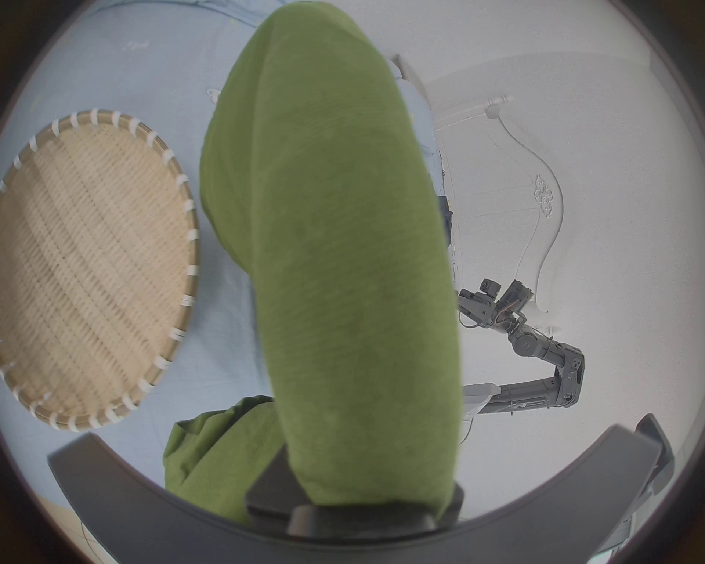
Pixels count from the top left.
### camera to the spot at column 454, row 168 distance pls
Measure in millimeters. Just the number.
1002

### What's the camera's distance to the spot at column 502, row 196, in millimeters? Just the number.
828

### The spot at column 459, row 178 or the spot at column 197, row 367, which one's closer?
spot at column 197, row 367

### Is the spot at column 441, row 163 located more distant from the camera compared to the spot at column 202, row 380?
yes

